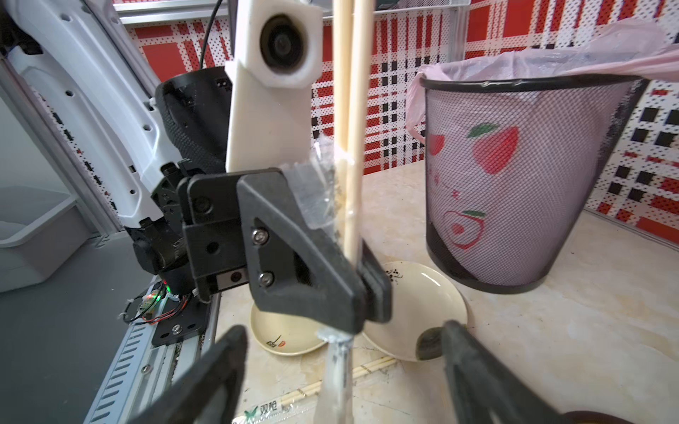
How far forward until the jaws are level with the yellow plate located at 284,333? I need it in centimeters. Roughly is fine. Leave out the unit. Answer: 16
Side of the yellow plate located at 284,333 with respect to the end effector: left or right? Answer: left
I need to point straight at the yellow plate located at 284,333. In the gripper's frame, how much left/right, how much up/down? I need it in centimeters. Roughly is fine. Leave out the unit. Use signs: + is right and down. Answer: (-8, 21)
